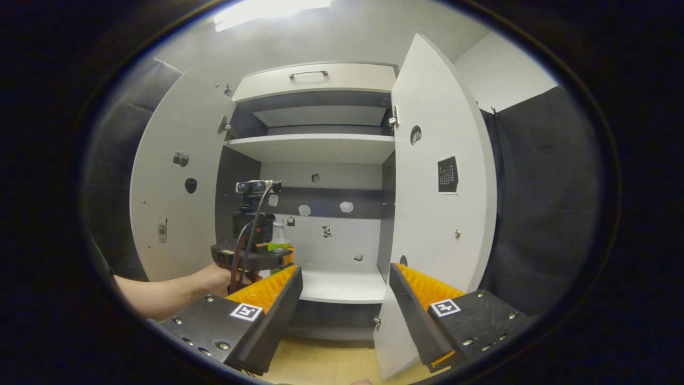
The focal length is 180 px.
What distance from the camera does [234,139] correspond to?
0.38 meters

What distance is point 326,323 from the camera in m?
0.45

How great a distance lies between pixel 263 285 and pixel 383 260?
18.00 inches

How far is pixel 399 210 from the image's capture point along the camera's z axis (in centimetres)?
32.4

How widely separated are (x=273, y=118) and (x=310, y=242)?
55.2 centimetres

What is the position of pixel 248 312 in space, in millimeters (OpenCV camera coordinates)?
(-48, 67, 59)

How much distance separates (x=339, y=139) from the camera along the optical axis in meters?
0.38

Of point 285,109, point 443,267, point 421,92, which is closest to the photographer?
point 443,267

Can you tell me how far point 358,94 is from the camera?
39.1 centimetres

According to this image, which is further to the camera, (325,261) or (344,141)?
(325,261)

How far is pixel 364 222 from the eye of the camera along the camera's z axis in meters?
0.62

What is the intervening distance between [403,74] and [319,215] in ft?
1.84

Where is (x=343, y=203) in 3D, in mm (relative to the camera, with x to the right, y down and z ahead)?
(2, 29, 621)

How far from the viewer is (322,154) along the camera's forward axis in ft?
1.68

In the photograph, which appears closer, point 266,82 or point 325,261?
point 266,82

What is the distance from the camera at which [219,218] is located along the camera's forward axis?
0.39 metres

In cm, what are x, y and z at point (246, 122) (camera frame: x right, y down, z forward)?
(-32.0, -27.9, 45.2)

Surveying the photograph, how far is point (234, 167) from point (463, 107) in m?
0.56

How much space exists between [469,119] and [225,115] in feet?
1.69

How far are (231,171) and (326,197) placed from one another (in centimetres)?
34.9

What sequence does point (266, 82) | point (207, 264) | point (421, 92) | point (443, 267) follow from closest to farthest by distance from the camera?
point (443, 267)
point (421, 92)
point (207, 264)
point (266, 82)

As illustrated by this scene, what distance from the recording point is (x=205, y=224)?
1.034ft

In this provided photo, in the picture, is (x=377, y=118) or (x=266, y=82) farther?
(x=377, y=118)
